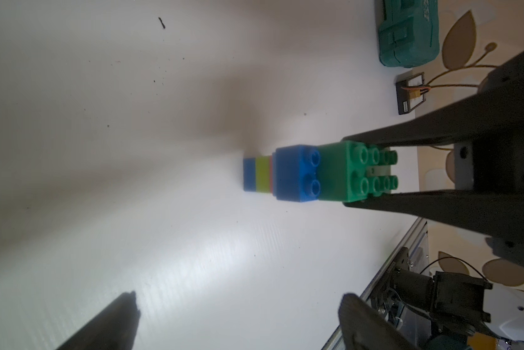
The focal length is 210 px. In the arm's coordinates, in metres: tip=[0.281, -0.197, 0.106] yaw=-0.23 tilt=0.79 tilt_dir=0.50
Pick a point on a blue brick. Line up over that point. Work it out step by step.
Blue brick: at (296, 184)
Going straight down, the gripper lands at: (170, 254)
Error right in the picture ~ 0.061 m
Error up in the picture ~ 0.052 m
Picture right, in the arm's axes = (cos(yaw), sin(yaw)) = (cos(-0.23), sin(-0.23)) = (0.974, -0.228)
Picture up, in the arm's axes = (-sin(yaw), cos(yaw)) = (0.228, 0.974)
Move = error right * picture right + error up * picture up = 0.061 * (0.974, -0.228) + 0.052 * (0.228, 0.974) = (0.071, 0.037) m
Goal = tip + move = (0.281, -0.197) + (0.071, 0.037) = (0.352, -0.160) m
Distance to move = sqrt(0.071**2 + 0.037**2) = 0.080 m
Lined up to begin with (within 0.02 m)? 0.080 >= 0.02, so no
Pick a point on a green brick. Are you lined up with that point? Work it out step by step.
Green brick: at (354, 175)
Going straight down, the gripper lands at: (170, 254)
Error right in the picture ~ 0.078 m
Error up in the picture ~ 0.057 m
Picture right, in the arm's axes = (cos(yaw), sin(yaw)) = (cos(-0.23), sin(-0.23)) = (0.974, -0.228)
Picture up, in the arm's axes = (-sin(yaw), cos(yaw)) = (0.228, 0.974)
Move = error right * picture right + error up * picture up = 0.078 * (0.974, -0.228) + 0.057 * (0.228, 0.974) = (0.089, 0.038) m
Goal = tip + move = (0.281, -0.197) + (0.089, 0.038) = (0.370, -0.159) m
Distance to move = sqrt(0.089**2 + 0.038**2) = 0.097 m
Lined up (within 0.02 m)? 0.097 >= 0.02, so no
